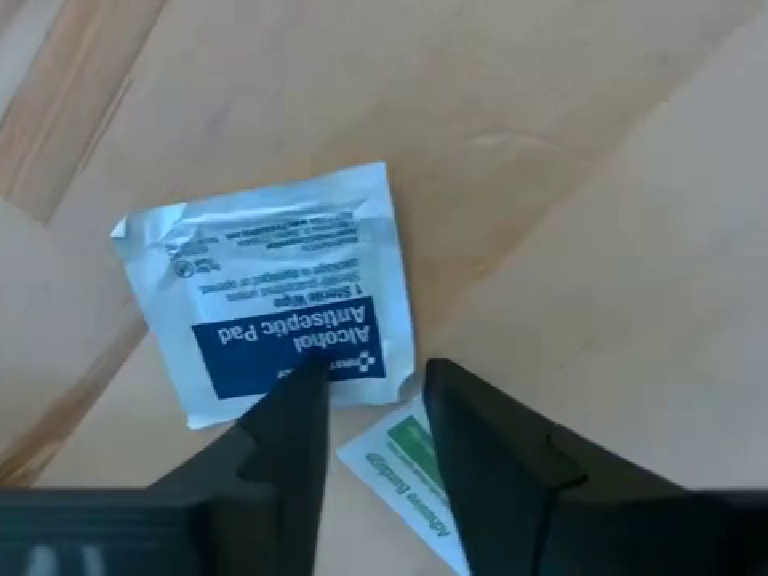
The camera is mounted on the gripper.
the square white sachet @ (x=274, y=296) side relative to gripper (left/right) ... Left
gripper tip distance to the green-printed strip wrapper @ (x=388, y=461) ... 0.8 inches
